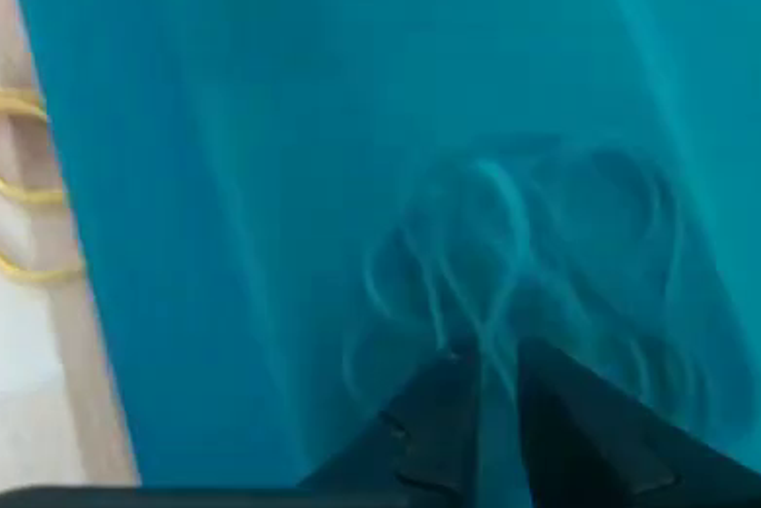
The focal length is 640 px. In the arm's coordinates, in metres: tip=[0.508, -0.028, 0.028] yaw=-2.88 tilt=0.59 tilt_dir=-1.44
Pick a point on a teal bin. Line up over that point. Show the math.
Teal bin: at (304, 49)
Going straight down, the gripper lands at: (470, 369)
Gap right in the picture ≈ -0.042 m
Gap up in the picture ≈ 0.080 m
Picture right, in the arm's axes = (cos(yaw), sin(yaw)) = (cos(-2.88), sin(-2.88)) = (-0.966, -0.259)
Picture up, in the arm's axes = (-sin(yaw), cos(yaw)) = (0.259, -0.966)
Move = gap right × picture right + gap up × picture up = -0.042 × (-0.966, -0.259) + 0.080 × (0.259, -0.966) = (0.061, -0.066) m
New position = tip + move = (0.508, -0.028) + (0.061, -0.066) = (0.569, -0.094) m
Distance to move = √(0.061² + (-0.066)²) = 0.090 m
Lined up already (within 0.02 m)? 0.090 ≥ 0.02, so no
